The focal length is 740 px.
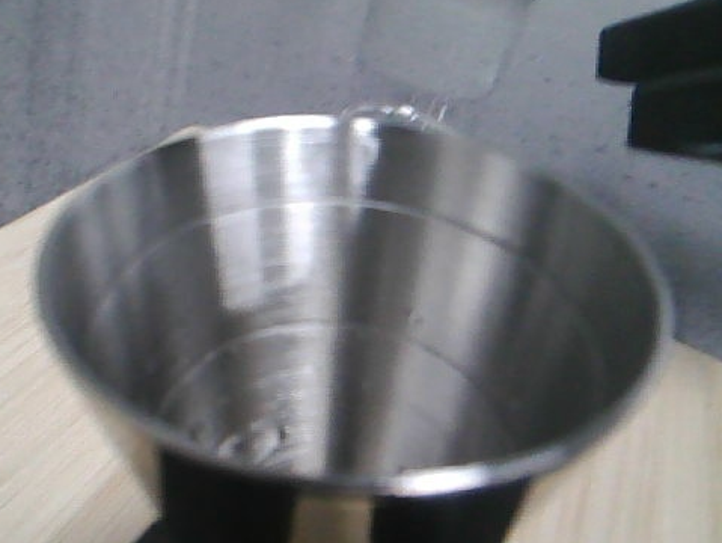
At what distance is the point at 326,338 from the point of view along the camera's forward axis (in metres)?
0.121

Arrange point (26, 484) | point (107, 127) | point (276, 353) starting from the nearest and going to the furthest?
point (276, 353)
point (26, 484)
point (107, 127)

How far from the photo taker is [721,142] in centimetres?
26.5

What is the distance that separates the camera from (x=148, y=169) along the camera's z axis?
0.094 metres

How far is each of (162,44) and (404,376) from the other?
1.395 feet

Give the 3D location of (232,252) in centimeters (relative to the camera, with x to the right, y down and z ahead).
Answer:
(-1.9, -0.3, 11.0)

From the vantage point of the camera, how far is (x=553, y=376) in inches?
3.82

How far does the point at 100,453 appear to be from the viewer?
0.654 ft

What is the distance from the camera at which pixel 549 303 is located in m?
0.099

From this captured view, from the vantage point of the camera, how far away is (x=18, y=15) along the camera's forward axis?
18.14 inches

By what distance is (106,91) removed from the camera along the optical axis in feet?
1.346

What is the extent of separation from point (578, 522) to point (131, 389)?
0.576 ft

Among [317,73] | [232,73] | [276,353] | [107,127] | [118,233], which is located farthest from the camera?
[317,73]

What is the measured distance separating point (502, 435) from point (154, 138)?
1.044 feet

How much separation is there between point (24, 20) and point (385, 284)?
17.00 inches

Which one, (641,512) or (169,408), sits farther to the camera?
(641,512)

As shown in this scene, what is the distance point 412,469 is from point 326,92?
15.90 inches

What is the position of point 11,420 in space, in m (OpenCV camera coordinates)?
(-0.096, 0.041, 0.199)

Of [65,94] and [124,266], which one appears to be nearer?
[124,266]

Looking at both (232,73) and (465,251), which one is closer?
(465,251)

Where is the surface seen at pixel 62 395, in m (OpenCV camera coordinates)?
(-0.086, 0.036, 0.211)

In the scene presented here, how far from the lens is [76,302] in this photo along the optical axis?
78 mm

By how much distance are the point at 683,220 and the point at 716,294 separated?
0.082 meters
